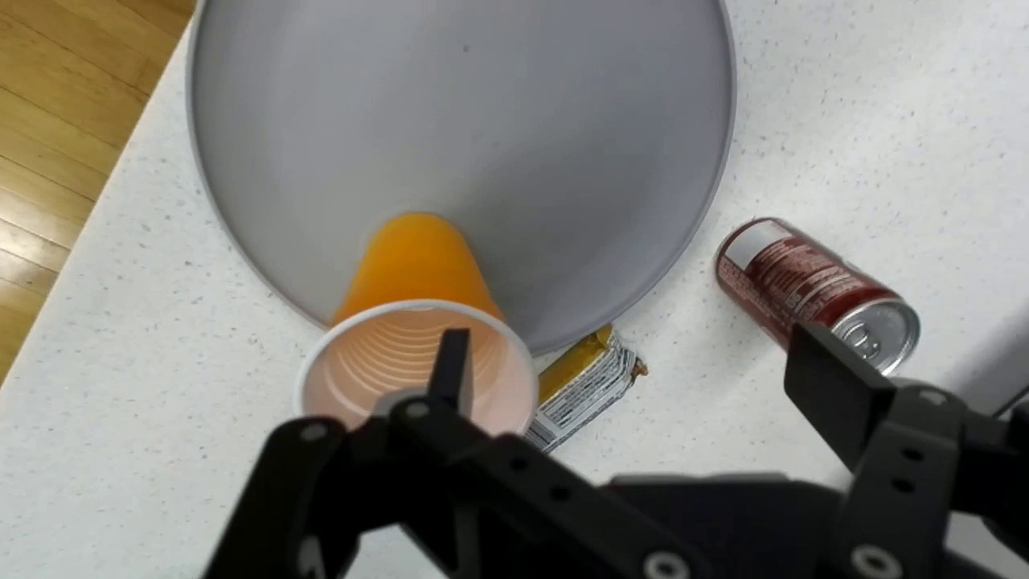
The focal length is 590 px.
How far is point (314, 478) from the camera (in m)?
0.093
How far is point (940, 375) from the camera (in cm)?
45.8
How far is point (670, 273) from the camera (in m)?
0.368
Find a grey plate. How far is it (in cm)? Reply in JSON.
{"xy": [519, 115], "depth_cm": 29.9}
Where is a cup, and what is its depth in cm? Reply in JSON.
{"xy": [420, 292], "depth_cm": 20.9}
